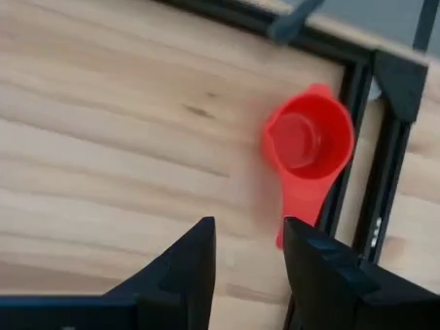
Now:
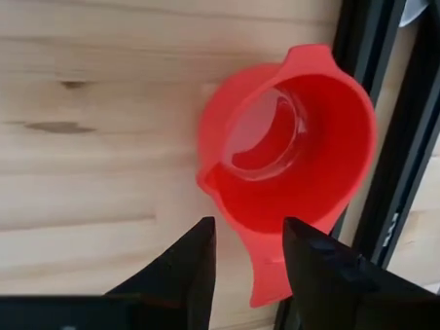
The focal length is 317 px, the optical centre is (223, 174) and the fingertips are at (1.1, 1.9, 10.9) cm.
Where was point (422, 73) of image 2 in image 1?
[386, 131]
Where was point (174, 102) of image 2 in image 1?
[253, 114]
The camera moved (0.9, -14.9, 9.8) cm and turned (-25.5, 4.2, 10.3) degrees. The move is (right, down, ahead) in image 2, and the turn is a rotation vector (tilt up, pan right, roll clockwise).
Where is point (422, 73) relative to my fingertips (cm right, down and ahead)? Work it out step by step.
In image 1: (386, 131)
Lens distortion: small
With the camera's turn undone = (386, 131) rotated by (25.5, -4.2, -10.3) degrees = (361, -62)
Parallax in y = -62 − 73 = -135 px
Pixels from centre = -62 − 174 = -236 px
Depth = (focal length × move down − pixels from centre × move ahead) / parallax = (317 × (-14.9) − (-236) × 9.8) / (-135) = (-4723.3 − (-2312.8)) / (-135) = -2410.5 / (-135) = 17.9 cm
Right of the camera ≈ 11.4 cm
Down from the camera ≈ -5.8 cm
From the fingertips = (right, down, depth) − fingertips = (11.4, -5.8, 17.9) − (1.1, 1.9, 10.9) = (10.3, -7.7, 7.0) cm
Between the fingers? no
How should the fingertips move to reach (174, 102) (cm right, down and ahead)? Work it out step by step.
In image 1: (253, 114)
Lens distortion: small
With the camera's turn undone = (253, 114) rotated by (25.5, -4.2, -10.3) degrees = (205, -60)
Parallax in y = -60 − 102 = -162 px
Pixels from centre = -60 − 174 = -234 px
Depth = (focal length × move down − pixels from centre × move ahead) / parallax = (317 × (-14.9) − (-234) × 9.8) / (-162) = (-4723.3 − (-2293.2)) / (-162) = -2430.1 / (-162) = 15.0 cm
Right of the camera = (x − centre x) × depth / focal length = (174 − 223) × 15.0 / 317 = -2.3 cm
Down from the camera = (y − centre y) × depth / focal length = (102 − 174) × 15.0 / 317 = -3.4 cm
From the fingertips = (right, down, depth) − fingertips = (-2.3, -3.4, 15.0) − (1.1, 1.9, 10.9) = (-3.4, -5.3, 4.1) cm
Between the fingers? no
